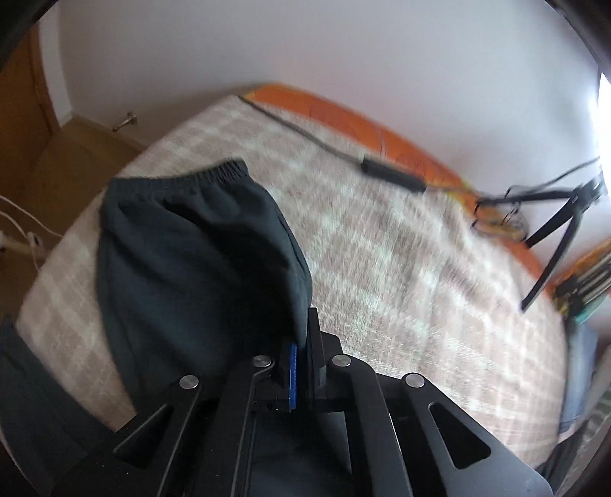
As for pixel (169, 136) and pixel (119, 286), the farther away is pixel (169, 136).
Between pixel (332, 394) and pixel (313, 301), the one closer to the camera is pixel (332, 394).
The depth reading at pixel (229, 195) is 5 inches.
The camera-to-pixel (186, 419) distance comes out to 2 inches.
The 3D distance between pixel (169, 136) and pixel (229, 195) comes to 4 inches.
